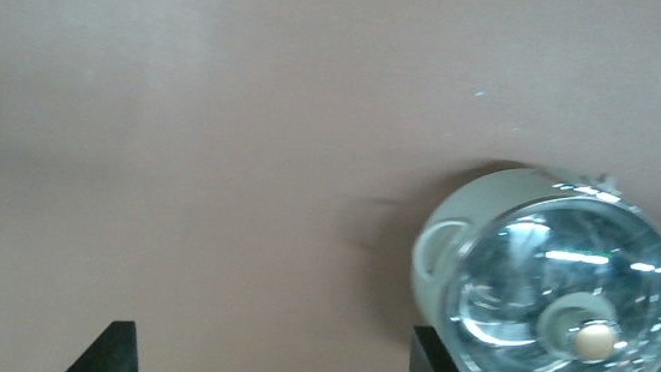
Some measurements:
What's the sideways correction so the jaws line up with the lid in mm?
right by 250 millimetres
Need depth of the lid from the camera. Answer in mm.
approx. 429 millimetres
